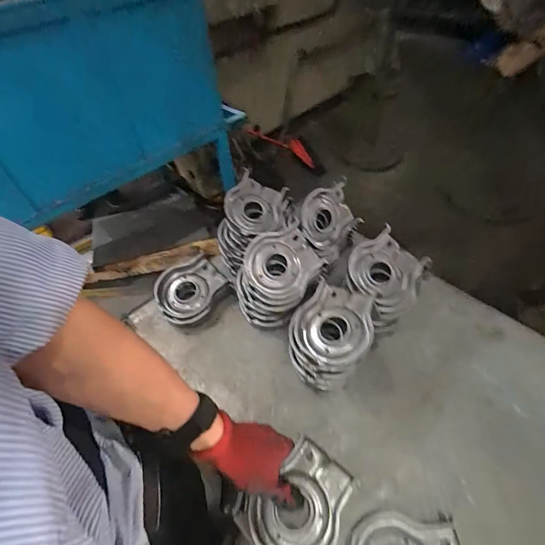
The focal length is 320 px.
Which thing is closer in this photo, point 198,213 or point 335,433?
point 335,433

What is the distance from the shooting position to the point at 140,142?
40.00 inches

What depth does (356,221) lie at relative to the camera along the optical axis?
0.618 meters

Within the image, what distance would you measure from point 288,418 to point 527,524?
294mm

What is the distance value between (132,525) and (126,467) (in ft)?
0.144

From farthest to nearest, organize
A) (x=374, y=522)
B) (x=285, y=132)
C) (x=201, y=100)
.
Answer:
(x=285, y=132) > (x=201, y=100) > (x=374, y=522)

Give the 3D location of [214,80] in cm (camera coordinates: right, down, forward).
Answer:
(-17.1, -56.8, 94.6)

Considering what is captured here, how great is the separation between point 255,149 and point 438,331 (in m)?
1.780

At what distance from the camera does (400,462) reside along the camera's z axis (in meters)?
0.416

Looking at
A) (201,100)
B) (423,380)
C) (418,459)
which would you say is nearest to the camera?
(418,459)

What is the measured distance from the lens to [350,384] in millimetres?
472

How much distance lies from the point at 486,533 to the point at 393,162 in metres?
1.758

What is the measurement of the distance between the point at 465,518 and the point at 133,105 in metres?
1.171

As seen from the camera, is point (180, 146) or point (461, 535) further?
point (180, 146)

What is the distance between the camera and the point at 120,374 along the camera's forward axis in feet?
0.855

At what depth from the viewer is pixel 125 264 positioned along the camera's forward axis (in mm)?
1336

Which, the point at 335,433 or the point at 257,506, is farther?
the point at 335,433

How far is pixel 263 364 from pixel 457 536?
307 millimetres

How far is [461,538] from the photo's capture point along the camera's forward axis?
36.1cm

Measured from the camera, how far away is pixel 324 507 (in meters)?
0.376

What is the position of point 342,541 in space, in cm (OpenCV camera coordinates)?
(8.0, 30.5, 36.2)

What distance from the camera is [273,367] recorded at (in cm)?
50.6

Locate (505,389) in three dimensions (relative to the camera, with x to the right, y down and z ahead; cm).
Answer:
(34.1, 17.1, 46.6)
